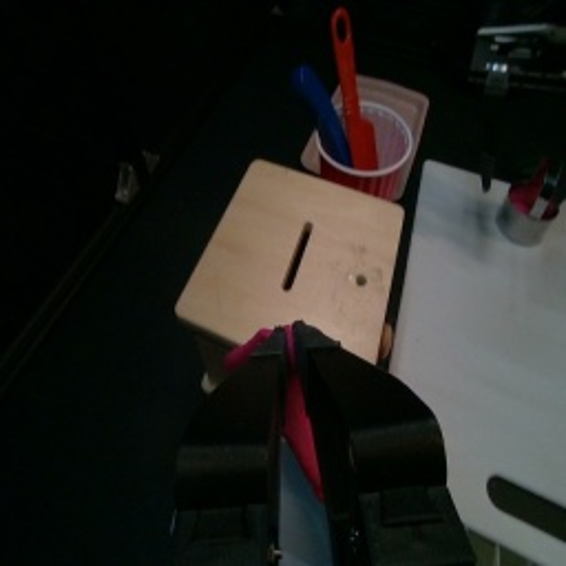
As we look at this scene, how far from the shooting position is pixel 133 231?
427mm

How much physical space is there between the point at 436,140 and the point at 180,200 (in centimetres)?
36.1

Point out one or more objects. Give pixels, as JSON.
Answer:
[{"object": "pink dough ring", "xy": [299, 427]}]

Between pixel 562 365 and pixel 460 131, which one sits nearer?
pixel 562 365

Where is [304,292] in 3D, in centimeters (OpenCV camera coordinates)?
(1.6, 0.5, 25.6)

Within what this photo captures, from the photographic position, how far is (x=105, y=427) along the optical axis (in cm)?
31.7

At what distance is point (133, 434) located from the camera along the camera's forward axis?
1.030 feet

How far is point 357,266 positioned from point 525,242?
25.1 centimetres

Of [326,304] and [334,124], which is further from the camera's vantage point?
[334,124]

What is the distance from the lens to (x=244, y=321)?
24.7cm

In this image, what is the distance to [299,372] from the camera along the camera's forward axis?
0.136m

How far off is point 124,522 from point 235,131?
15.58 inches

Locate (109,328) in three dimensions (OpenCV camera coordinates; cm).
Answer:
(-18.4, 3.5, 36.5)

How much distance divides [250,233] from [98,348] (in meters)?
0.196

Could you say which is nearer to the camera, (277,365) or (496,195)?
(277,365)

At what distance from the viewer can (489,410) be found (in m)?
0.305

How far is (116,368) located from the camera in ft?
1.128

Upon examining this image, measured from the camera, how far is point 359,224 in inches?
11.19
